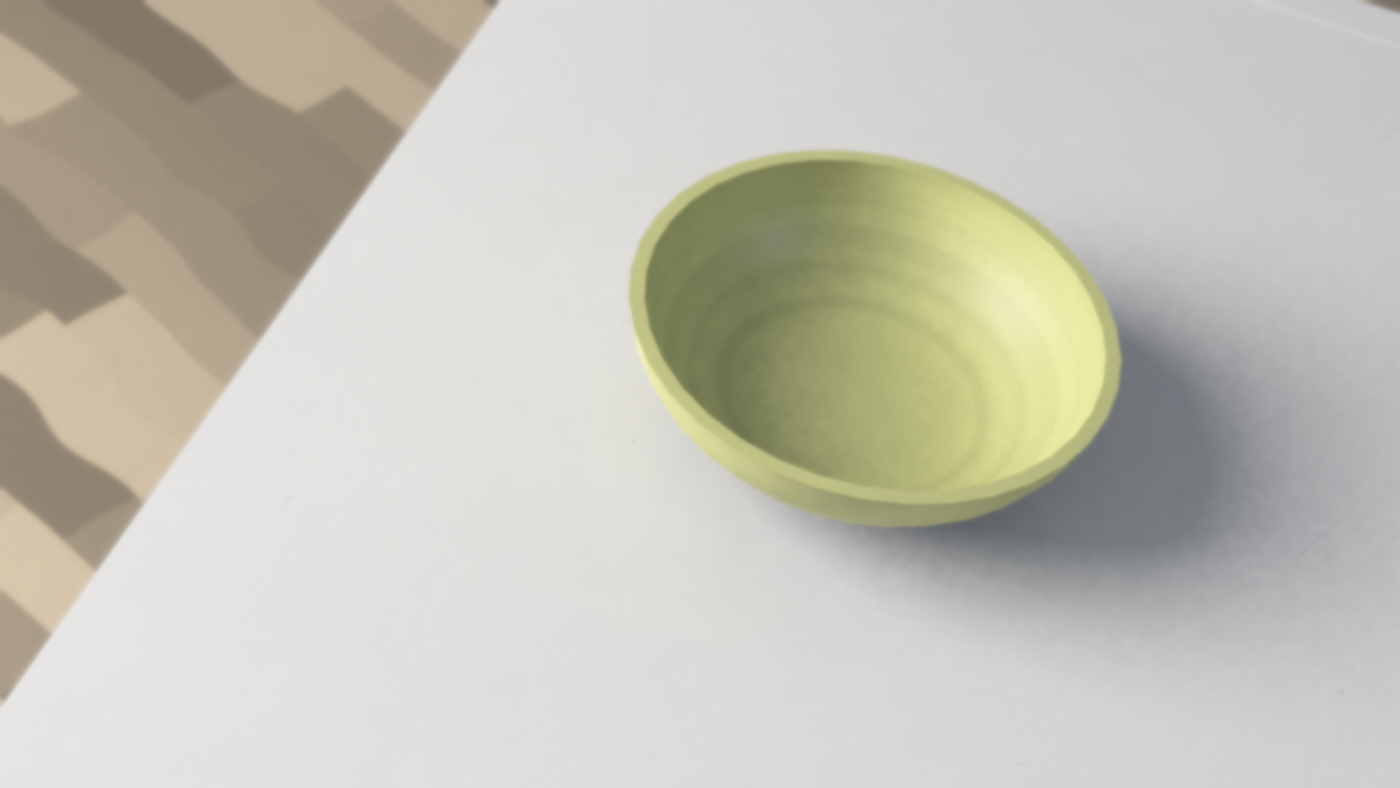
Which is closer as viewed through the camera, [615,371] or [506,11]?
[615,371]

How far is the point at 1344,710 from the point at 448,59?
965 millimetres

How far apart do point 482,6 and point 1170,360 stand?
930 mm

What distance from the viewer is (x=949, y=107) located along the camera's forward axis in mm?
530

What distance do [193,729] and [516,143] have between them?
16.5 centimetres

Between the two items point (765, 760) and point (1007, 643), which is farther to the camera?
point (1007, 643)

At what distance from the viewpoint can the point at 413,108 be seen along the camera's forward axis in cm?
128.5

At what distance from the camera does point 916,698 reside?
1.350 feet

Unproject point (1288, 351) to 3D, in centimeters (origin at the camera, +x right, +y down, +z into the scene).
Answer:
(12.5, -0.9, 49.0)

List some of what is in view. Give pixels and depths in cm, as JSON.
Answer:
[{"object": "bowl", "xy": [871, 336], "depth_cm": 46.8}]

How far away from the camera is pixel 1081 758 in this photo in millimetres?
408

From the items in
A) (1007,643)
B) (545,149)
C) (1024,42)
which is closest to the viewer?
(1007,643)

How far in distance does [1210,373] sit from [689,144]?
0.123 meters

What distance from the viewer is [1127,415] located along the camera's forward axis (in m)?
0.469

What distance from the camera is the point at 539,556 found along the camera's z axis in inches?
16.59

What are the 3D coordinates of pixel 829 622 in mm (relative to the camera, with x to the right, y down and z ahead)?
(24, 42, 421)

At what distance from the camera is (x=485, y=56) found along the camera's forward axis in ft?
1.701

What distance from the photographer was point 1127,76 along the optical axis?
0.548 meters
